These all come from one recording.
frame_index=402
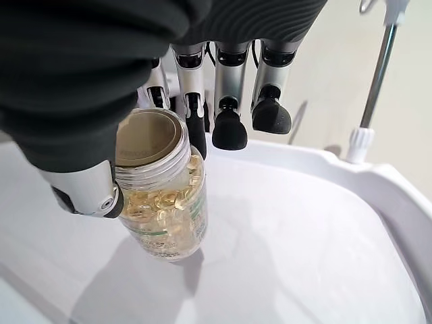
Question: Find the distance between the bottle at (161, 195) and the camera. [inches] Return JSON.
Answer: {"result_in": 4.1}

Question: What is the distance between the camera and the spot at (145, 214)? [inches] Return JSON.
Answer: {"result_in": 4.1}

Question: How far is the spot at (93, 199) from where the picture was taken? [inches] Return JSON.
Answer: {"result_in": 2.5}

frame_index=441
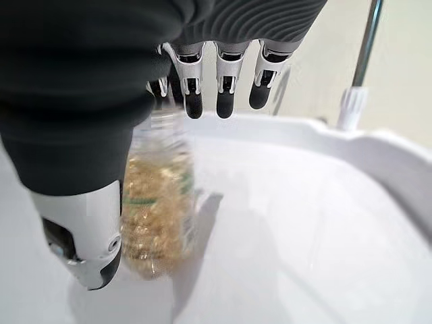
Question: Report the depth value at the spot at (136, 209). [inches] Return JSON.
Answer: {"result_in": 4.2}

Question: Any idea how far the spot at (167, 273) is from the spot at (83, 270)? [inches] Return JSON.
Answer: {"result_in": 3.3}

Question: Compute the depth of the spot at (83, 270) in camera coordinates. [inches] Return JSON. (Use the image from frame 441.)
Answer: {"result_in": 2.6}

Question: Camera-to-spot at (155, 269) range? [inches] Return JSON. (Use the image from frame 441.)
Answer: {"result_in": 5.3}

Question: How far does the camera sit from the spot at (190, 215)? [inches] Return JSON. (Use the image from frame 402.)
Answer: {"result_in": 4.6}

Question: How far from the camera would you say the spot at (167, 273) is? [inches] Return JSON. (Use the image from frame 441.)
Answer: {"result_in": 5.5}

